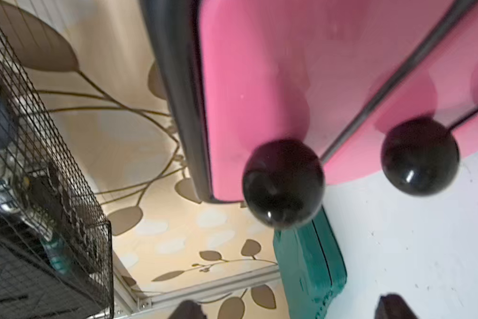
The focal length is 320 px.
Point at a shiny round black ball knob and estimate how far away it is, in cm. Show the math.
Location: (282, 184)
Edges: (268, 142), (298, 224)
Size in pixels = sqrt((298 - 268)^2 + (224 - 142)^2) = 87 px
Physical size ≈ 2.8 cm
Depth = focal length * physical size / size in pixels = 320 * 2.8 / 87 = 10.3 cm
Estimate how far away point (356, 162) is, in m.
0.16
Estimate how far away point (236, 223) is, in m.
0.69
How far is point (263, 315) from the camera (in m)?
0.91
